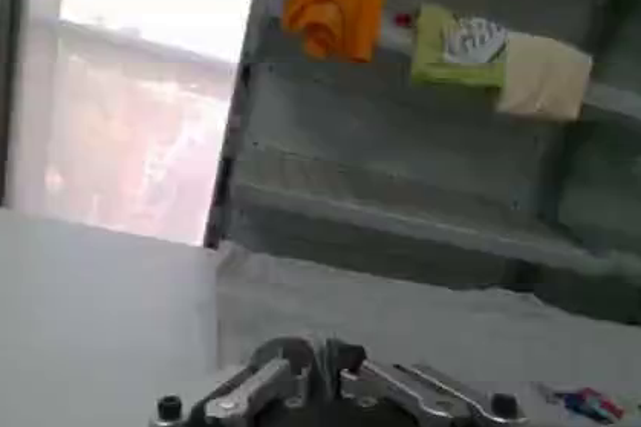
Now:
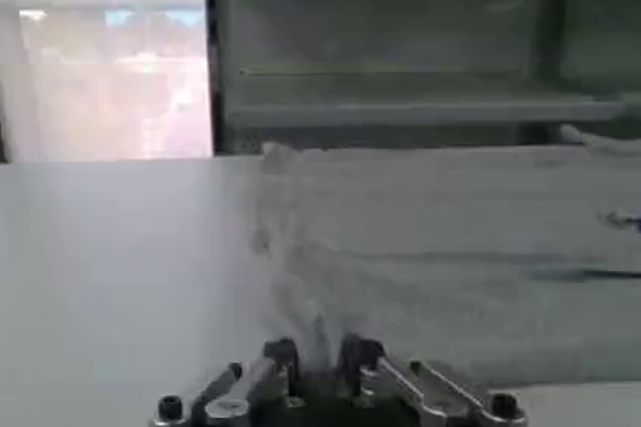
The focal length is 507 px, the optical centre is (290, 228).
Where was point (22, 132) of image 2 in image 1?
[29, 144]
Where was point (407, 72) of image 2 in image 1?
[413, 181]
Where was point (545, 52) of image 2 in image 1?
[545, 194]
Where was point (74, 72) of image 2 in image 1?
[96, 102]
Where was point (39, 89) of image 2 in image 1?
[57, 109]
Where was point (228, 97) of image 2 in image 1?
[238, 164]
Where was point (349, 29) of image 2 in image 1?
[367, 129]
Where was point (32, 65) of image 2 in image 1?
[58, 85]
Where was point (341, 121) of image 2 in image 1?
[341, 217]
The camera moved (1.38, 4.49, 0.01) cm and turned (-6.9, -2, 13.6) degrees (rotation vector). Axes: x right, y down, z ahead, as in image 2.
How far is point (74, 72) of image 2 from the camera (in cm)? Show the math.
Same point in image 1: (96, 102)
Lens distortion: small
Without the rotation = (96, 102) rotated by (6.9, 2, -13.6) degrees = (78, 87)
Parallax in y = 87 - 72 = 15 px
Pixels from centre = 87 - 228 = -141 px
Depth = (focal length × move down - pixels from centre × move ahead) / parallax = (507 × 4.49 - (-141) × 0.01) / 15 = (2276.43 - (-1.41)) / 15 = 2277.84 / 15 = 151.9 cm
